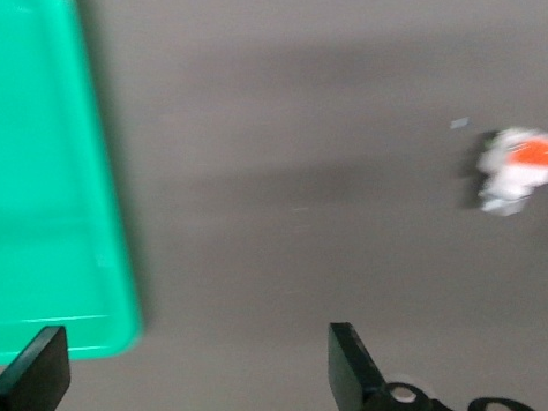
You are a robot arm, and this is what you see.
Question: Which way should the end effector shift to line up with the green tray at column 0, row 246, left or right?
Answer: I'd say left.

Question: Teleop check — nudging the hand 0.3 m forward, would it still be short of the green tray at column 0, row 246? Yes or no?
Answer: No

